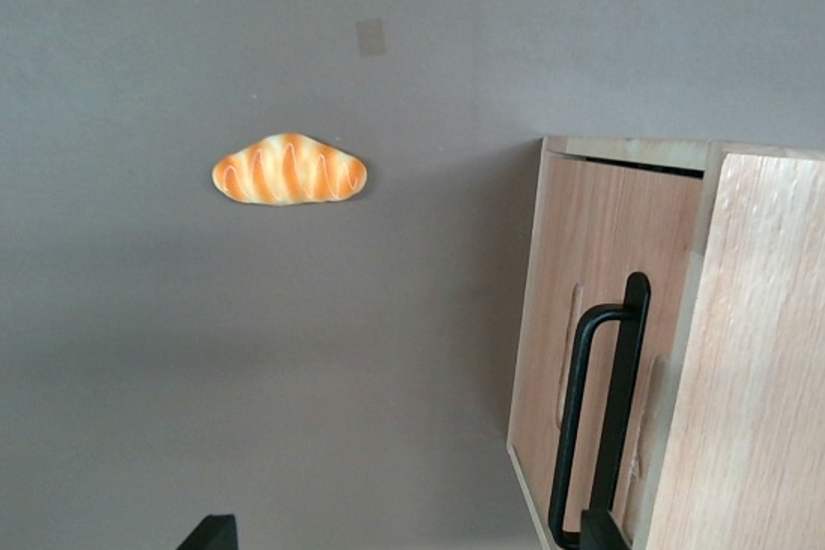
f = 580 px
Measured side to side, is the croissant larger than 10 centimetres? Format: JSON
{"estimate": false}

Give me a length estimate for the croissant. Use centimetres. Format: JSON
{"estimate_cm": 13.5}

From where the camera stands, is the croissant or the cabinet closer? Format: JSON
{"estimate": "cabinet"}

